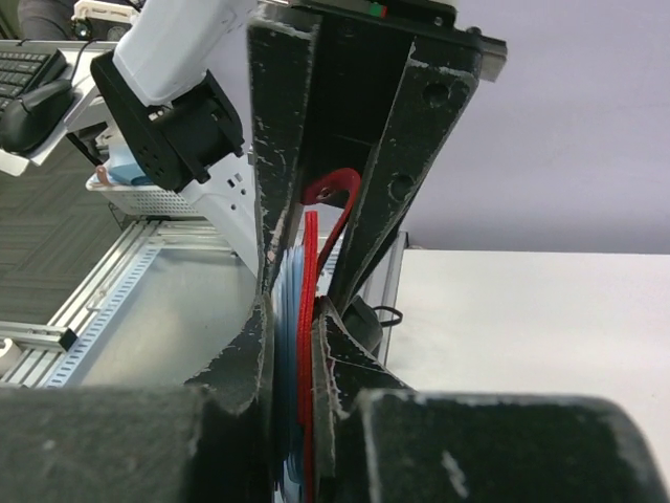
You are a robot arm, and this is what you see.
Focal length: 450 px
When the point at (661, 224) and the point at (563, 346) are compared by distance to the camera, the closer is the point at (563, 346).
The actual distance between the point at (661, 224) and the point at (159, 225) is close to 0.868 m.
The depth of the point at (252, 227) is 0.430 m.
